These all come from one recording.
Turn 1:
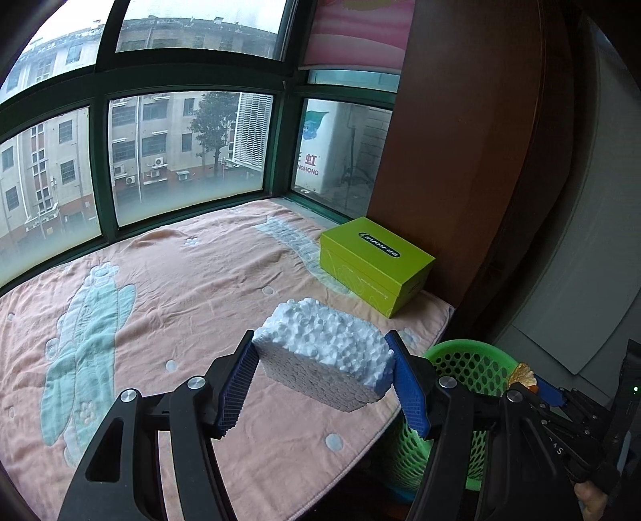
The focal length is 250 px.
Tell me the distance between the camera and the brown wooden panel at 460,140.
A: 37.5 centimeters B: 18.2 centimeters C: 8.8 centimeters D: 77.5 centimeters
A
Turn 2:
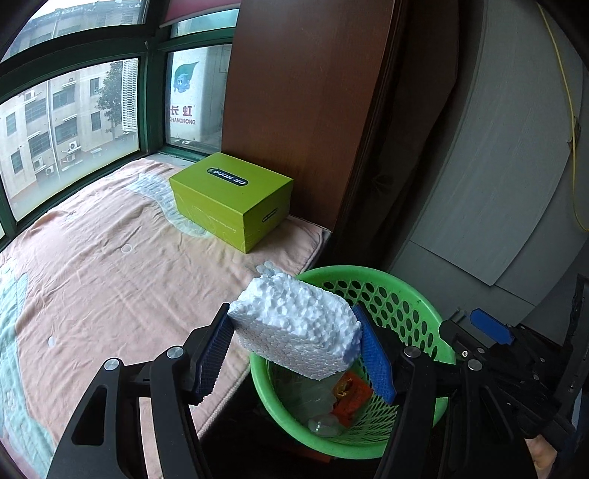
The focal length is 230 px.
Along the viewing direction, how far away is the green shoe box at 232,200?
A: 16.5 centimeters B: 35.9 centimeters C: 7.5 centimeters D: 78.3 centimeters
B
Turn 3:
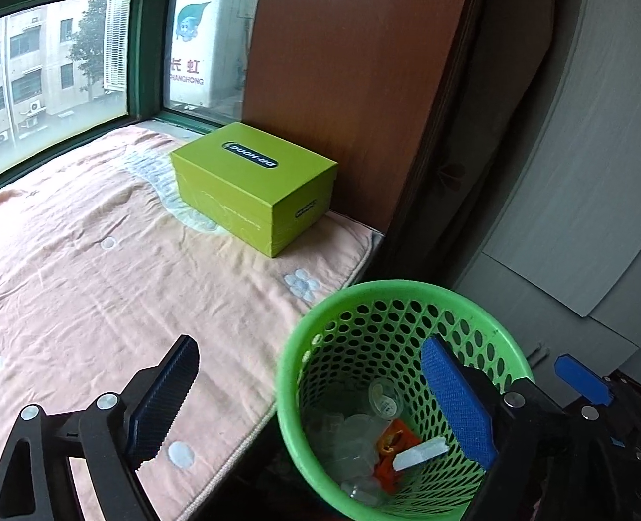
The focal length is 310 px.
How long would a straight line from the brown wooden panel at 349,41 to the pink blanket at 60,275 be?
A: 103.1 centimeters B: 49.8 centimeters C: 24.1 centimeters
B
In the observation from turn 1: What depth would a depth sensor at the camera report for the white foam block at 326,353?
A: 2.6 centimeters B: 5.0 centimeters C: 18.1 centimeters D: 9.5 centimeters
D
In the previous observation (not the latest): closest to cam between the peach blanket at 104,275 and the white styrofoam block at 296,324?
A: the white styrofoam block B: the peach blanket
A
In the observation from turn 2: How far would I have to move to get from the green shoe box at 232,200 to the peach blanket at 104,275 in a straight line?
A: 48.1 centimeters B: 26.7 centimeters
B
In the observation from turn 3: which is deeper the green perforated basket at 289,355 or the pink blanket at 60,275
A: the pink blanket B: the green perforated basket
A
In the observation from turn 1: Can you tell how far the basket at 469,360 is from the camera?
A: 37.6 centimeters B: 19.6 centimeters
A
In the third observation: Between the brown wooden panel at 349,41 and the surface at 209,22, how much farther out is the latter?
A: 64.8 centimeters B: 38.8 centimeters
B
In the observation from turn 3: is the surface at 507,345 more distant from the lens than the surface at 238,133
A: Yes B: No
B
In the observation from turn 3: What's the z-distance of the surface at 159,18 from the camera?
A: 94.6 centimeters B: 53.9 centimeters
B
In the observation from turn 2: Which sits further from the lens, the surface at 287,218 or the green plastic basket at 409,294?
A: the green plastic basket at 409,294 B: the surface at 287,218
B
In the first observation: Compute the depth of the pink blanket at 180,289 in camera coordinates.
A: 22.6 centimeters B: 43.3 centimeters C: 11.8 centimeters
B
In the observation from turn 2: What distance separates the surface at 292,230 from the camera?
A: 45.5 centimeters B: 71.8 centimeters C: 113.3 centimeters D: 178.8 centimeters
A
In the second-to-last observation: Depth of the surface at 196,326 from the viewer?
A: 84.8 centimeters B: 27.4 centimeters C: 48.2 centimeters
B
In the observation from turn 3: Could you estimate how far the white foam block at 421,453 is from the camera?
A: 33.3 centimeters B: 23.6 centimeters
A
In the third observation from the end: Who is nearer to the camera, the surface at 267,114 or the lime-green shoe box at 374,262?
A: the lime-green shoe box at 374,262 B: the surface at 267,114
A
